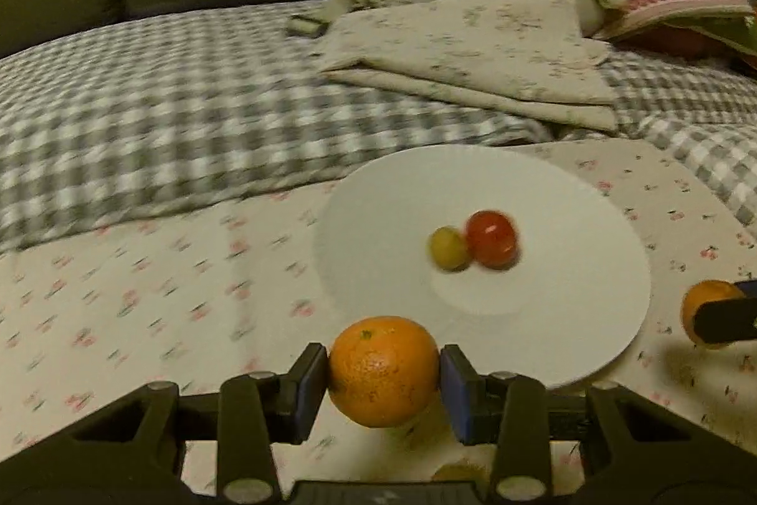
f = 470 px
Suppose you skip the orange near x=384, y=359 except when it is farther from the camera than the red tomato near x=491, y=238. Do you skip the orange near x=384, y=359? yes
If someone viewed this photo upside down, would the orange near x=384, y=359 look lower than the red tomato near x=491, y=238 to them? no
